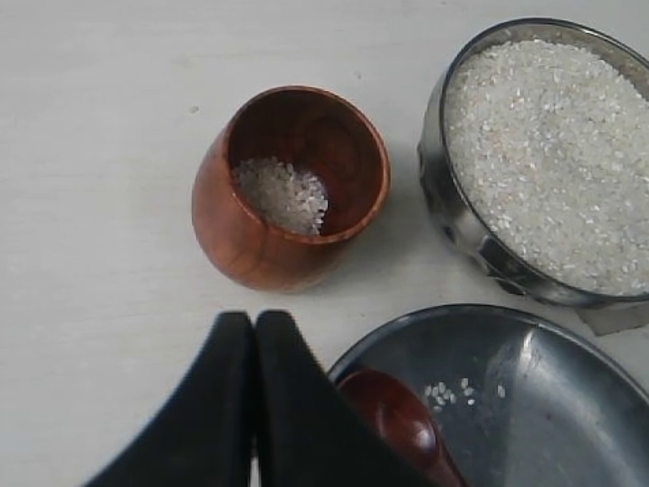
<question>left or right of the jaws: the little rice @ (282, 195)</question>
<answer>Right for the little rice @ (282, 195).</answer>
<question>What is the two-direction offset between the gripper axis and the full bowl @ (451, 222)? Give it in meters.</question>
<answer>To center the full bowl @ (451, 222) on the tool axis, the gripper moves 0.087m to the right and 0.046m down.</answer>
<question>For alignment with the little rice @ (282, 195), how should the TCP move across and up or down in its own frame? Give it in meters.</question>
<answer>It's 0.015m to the right and 0.039m down in the gripper's frame.</answer>
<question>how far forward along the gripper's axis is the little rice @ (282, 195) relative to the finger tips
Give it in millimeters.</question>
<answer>Something like 181mm.</answer>
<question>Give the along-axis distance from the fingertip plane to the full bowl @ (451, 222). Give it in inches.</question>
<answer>About 6.5in.</answer>
